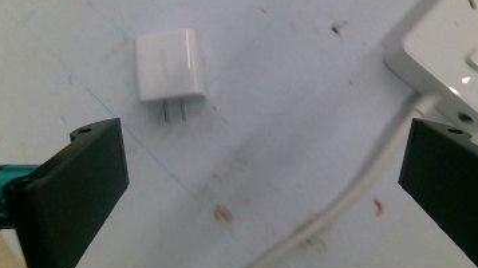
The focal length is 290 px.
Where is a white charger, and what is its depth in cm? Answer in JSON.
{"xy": [169, 62], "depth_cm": 20.2}
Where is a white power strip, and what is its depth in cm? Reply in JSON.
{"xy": [453, 44], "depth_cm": 18.6}
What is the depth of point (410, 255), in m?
0.200
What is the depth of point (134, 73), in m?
0.233
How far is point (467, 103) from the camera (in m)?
0.181
